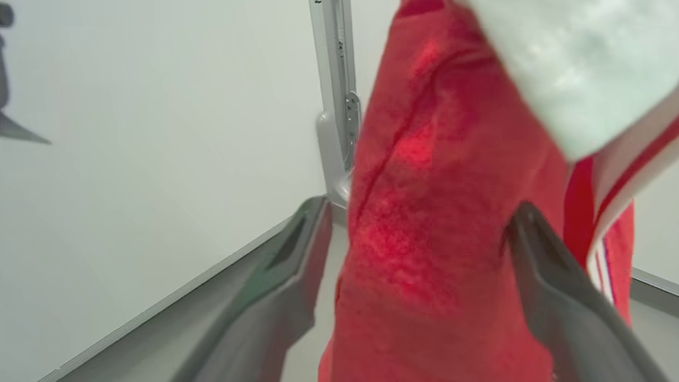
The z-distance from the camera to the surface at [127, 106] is 56.0 cm.
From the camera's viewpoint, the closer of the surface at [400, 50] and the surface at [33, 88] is the surface at [400, 50].
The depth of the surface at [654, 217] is 56.1 cm.
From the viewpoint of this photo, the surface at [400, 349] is 12.3 cm away.
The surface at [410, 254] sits 11.1 cm from the camera.
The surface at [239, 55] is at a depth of 64.1 cm.
